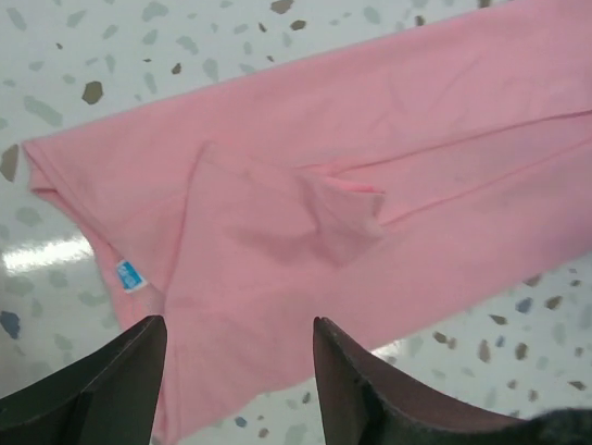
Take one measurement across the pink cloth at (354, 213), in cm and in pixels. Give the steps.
Physical span ≈ 24.7 cm
Edges: (307, 59), (393, 339)
Apparent span = √((393 − 307)² + (339 − 59)²) = 293 px
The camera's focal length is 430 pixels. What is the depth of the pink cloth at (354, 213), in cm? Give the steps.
Distance = focal length × physical span ÷ apparent span = 430 × 24.7 ÷ 293 = 36.2 cm
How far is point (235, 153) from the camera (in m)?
0.339
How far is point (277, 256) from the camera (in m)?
0.341
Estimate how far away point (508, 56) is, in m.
0.394
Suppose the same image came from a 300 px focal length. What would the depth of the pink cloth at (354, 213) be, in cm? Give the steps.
Distance = focal length × physical span ÷ apparent span = 300 × 24.7 ÷ 293 = 25.3 cm
